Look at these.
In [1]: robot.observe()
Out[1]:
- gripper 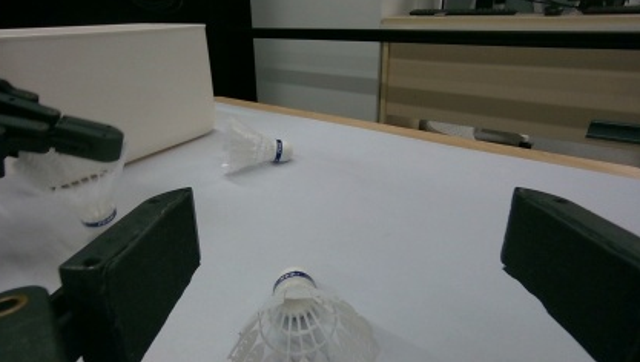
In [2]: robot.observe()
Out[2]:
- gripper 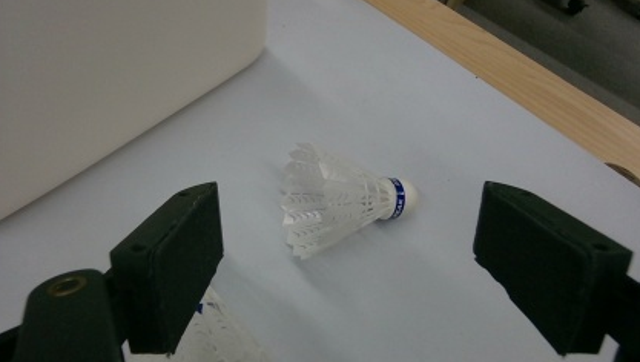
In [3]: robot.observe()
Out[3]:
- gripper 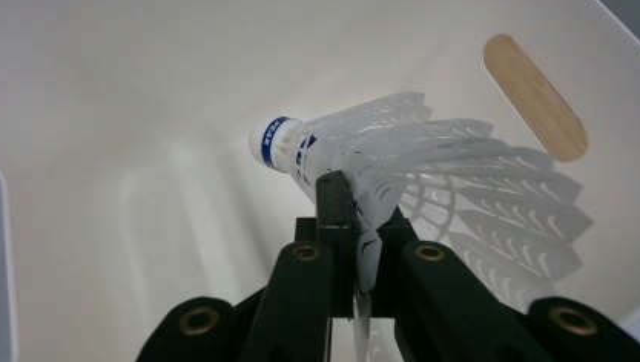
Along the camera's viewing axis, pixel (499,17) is 19 cm out.
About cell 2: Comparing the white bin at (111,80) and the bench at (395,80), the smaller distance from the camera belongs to the white bin.
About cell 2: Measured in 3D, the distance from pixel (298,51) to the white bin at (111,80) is 15 cm.
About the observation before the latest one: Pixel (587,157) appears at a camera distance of 26 cm.
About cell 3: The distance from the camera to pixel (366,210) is 9 cm.
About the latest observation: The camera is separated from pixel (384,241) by 8 cm.
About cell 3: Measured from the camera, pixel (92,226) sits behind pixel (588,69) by 4 cm.
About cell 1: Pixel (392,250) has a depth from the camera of 25 cm.
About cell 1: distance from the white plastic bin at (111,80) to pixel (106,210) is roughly 16 cm
